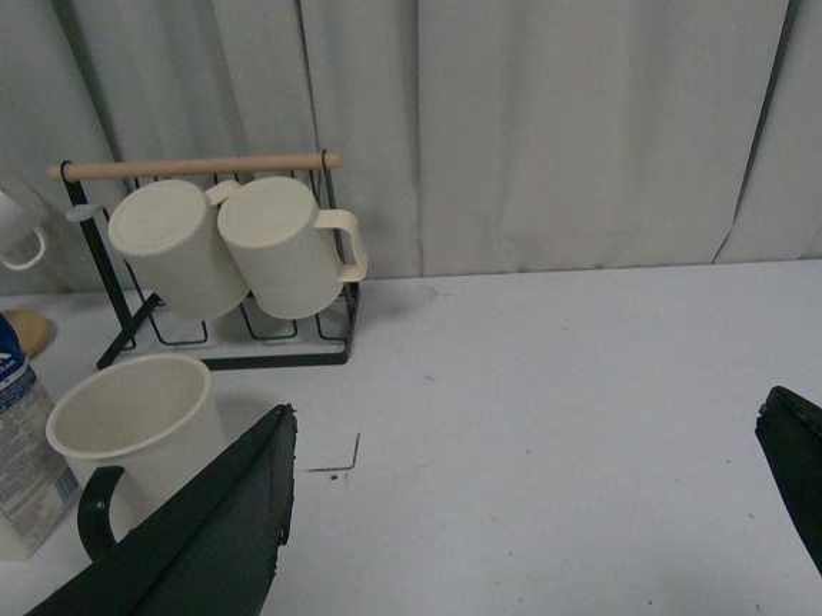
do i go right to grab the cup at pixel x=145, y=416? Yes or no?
No
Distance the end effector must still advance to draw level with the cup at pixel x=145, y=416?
About 22.8 cm
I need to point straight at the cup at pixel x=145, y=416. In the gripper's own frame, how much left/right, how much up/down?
Left: 23.6 cm; down: 22.1 cm
